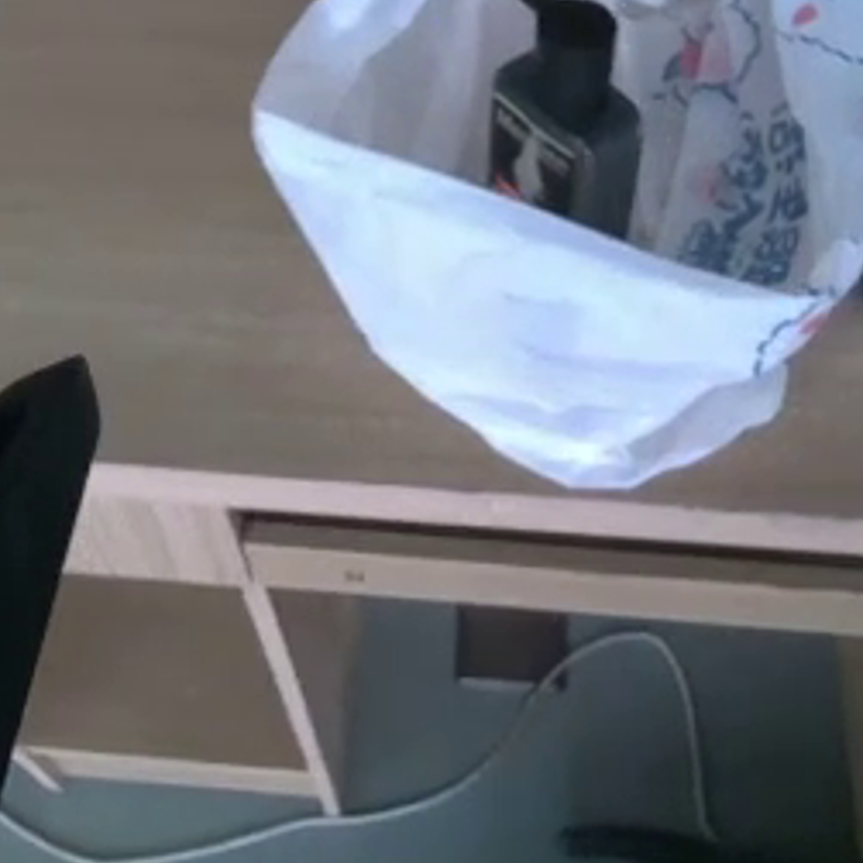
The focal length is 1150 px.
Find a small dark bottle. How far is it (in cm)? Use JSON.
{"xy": [562, 118], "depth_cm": 44.9}
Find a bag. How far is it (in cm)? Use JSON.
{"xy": [599, 345], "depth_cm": 42.7}
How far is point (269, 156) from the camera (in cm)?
43.5
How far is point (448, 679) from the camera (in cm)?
116.3
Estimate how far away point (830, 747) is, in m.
1.120
